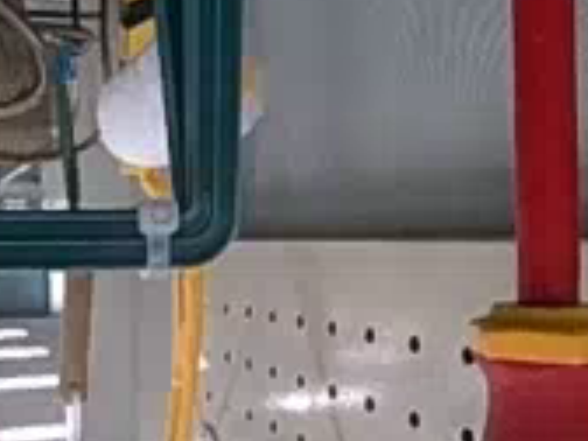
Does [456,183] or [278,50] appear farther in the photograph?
[278,50]

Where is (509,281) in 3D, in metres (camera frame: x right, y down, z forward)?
(0.069, 0.020, 0.258)

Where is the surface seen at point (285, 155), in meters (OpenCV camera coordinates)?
(-0.007, -0.038, 0.453)

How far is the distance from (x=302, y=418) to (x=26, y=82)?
1.233 metres

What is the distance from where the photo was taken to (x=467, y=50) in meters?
0.321

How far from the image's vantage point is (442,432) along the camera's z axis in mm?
282

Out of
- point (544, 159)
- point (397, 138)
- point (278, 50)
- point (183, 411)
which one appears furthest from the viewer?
point (278, 50)

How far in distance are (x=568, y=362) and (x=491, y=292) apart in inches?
5.79

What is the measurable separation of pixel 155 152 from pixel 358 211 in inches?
5.57

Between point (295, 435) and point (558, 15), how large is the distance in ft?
0.938

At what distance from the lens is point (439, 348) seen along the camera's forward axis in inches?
11.20

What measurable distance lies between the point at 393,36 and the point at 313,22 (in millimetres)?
76

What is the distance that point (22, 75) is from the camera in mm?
1421

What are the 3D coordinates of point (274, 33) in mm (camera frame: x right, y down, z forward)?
(-13, -112, 466)

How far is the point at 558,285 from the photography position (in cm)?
12.7

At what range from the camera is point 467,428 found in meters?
0.274

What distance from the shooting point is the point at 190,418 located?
27.5 centimetres

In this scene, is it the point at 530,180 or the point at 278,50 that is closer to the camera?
the point at 530,180

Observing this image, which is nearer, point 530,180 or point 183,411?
point 530,180

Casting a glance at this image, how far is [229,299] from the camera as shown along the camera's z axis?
0.448m

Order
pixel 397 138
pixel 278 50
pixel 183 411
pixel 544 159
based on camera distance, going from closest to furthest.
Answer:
pixel 544 159 < pixel 183 411 < pixel 397 138 < pixel 278 50

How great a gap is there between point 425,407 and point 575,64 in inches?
7.39

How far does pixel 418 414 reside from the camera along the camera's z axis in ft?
0.963
